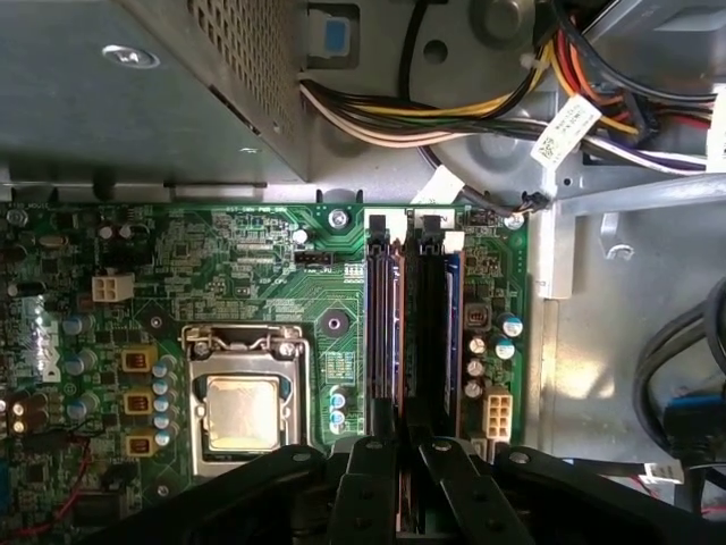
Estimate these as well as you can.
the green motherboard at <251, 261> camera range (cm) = 18.5
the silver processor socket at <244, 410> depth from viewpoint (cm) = 18.7
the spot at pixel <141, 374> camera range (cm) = 18.7
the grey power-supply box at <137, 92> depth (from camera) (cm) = 6.9
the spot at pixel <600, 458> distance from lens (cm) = 21.1
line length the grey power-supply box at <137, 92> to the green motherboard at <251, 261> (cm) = 11.9
